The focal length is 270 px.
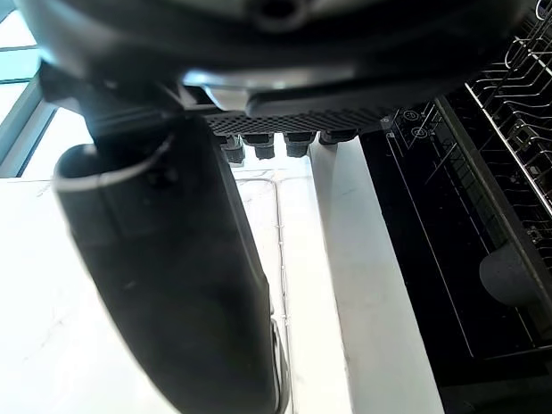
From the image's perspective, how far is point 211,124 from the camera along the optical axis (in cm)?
7.8

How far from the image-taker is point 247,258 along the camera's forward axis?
2.36 inches

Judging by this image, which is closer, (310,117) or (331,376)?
(310,117)

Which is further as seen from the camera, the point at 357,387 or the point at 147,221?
the point at 357,387

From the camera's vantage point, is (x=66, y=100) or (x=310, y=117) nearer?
(x=66, y=100)

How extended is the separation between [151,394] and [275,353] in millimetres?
67

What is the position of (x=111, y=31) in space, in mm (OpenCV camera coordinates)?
(-25, -27, 43)

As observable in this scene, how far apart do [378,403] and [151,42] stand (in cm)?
12.7

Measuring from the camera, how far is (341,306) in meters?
0.117

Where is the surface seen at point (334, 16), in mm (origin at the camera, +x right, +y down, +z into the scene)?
(9, -29, 42)

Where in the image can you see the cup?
[514,274]

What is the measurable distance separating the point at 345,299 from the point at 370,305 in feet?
0.036

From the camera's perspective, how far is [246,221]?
0.062 metres

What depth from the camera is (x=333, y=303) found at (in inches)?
4.64

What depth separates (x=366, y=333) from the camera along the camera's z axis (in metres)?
0.111

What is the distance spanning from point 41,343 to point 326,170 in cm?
17.7

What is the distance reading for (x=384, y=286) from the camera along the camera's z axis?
122 millimetres

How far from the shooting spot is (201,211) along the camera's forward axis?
0.055m
